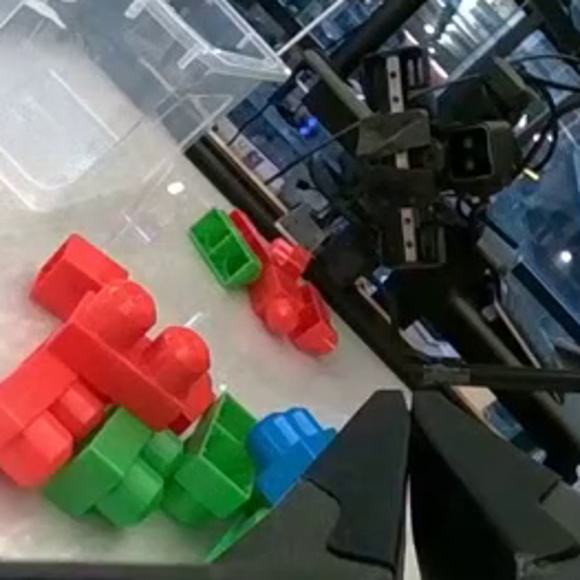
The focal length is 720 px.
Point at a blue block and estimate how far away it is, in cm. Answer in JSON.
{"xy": [290, 439], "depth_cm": 35.2}
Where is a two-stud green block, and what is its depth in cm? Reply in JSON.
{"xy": [109, 484], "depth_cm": 28.4}
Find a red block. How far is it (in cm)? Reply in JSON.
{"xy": [80, 270], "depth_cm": 36.4}
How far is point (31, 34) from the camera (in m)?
0.41
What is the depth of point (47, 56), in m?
0.41
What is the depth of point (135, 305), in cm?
31.6
